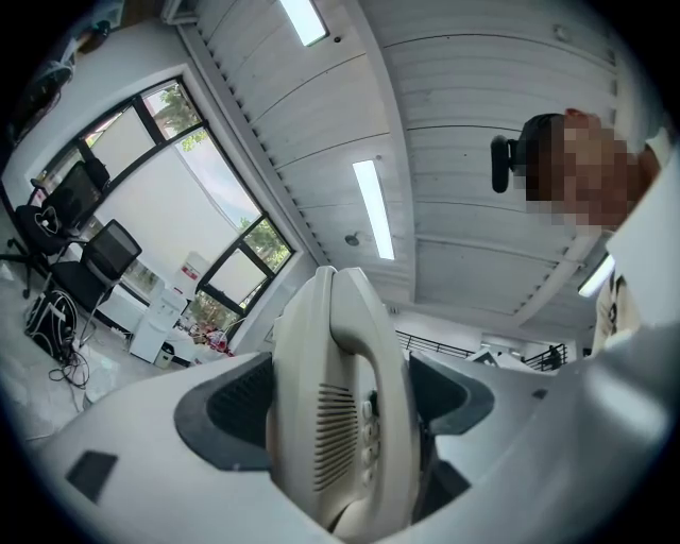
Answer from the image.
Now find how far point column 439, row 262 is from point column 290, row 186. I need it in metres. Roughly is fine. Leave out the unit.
2.62
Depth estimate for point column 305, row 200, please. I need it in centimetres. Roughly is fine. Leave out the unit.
247
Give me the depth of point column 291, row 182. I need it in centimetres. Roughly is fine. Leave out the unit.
226
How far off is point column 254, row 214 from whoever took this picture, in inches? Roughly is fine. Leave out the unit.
100
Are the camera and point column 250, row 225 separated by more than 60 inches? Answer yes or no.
Yes.
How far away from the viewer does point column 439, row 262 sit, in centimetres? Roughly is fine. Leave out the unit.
218
